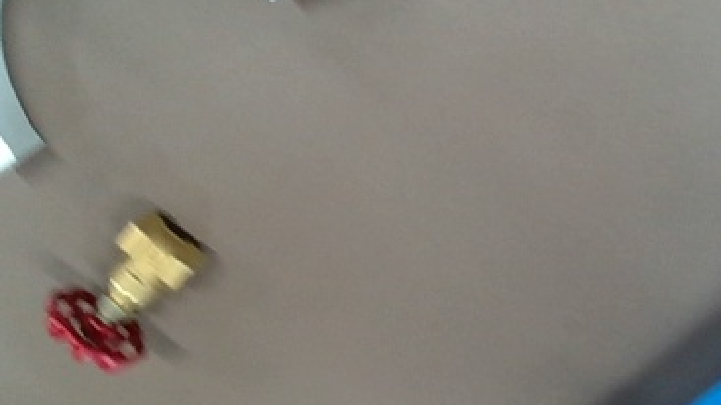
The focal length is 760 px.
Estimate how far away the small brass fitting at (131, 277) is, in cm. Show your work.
Real size ≈ 5.7 cm
Edges: (98, 312), (181, 228)
Apparent size = √((181 − 98)² + (312 − 228)²) = 118 px
Depth = focal length × real size ÷ apparent size = 760 × 5.7 ÷ 118 = 36.7 cm
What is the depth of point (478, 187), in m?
0.351
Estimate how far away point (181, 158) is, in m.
0.365
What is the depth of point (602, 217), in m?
0.349
